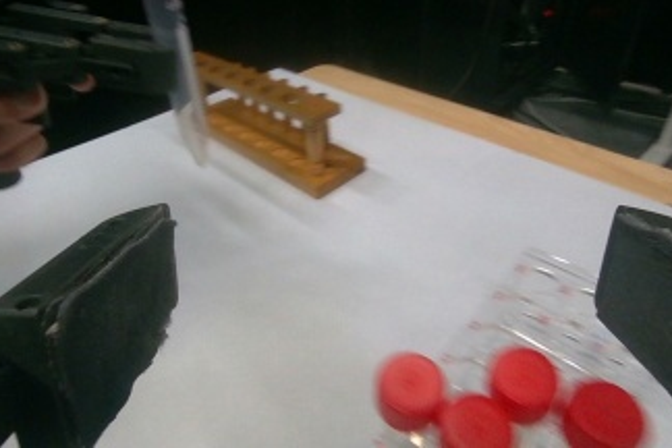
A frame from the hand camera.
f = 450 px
Looking at the picture, what's the actual width of the red cap near (x=511, y=395)? Round it.
=> 2 cm
What's the range from the camera to the red cap near (x=511, y=395)? Round it.
=> 13 cm
